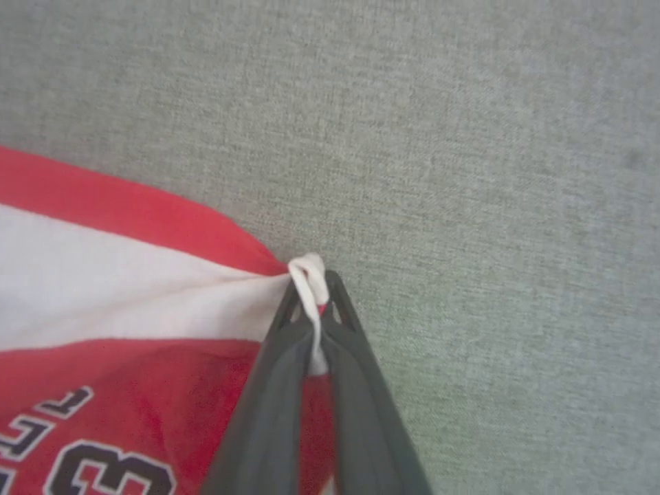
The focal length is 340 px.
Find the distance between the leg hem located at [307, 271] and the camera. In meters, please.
0.091 m
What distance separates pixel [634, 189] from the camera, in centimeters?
11.7 cm
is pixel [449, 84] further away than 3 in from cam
yes
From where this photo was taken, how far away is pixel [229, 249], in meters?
0.096 m
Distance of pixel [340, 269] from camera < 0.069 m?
no
